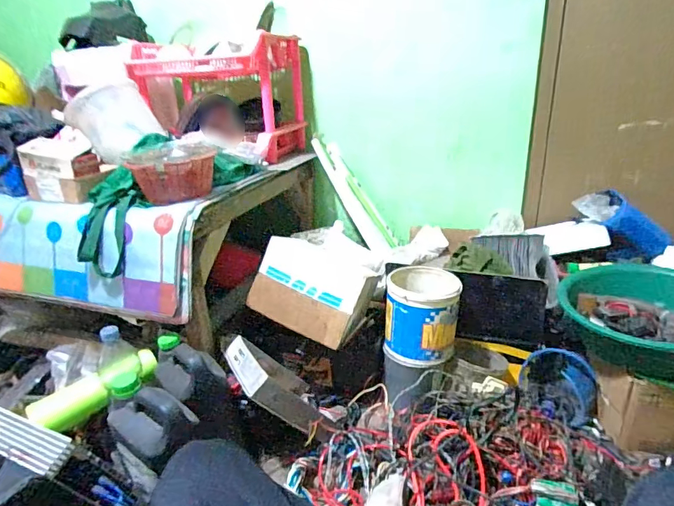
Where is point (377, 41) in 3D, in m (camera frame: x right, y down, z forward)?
(0.126, -0.659, 1.329)

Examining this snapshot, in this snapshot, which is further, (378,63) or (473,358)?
(378,63)

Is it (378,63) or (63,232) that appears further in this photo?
(378,63)

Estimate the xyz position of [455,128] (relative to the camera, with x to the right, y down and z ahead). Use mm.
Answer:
(378, -396, 1357)

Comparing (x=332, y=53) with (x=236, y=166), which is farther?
(x=332, y=53)

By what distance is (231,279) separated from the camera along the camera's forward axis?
1116mm

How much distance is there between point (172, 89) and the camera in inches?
55.20

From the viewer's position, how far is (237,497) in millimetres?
485

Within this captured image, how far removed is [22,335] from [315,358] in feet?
2.717

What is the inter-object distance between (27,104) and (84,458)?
3.169 ft

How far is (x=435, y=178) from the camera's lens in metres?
1.428

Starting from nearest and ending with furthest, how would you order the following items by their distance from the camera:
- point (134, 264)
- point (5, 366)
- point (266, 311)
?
point (134, 264) < point (266, 311) < point (5, 366)

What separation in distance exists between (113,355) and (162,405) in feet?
0.687

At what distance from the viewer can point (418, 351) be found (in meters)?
1.020

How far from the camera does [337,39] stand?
1.329 metres

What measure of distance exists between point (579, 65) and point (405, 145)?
1.763ft

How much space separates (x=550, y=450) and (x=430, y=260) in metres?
0.653

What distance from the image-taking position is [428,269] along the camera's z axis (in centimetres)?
115.4

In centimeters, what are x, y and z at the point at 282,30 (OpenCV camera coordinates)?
(-16.4, -67.2, 128.8)

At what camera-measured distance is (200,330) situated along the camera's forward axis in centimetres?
99.6

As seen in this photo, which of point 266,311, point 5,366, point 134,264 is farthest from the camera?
point 5,366

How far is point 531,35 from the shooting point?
1.195 metres

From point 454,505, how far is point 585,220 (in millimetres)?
865
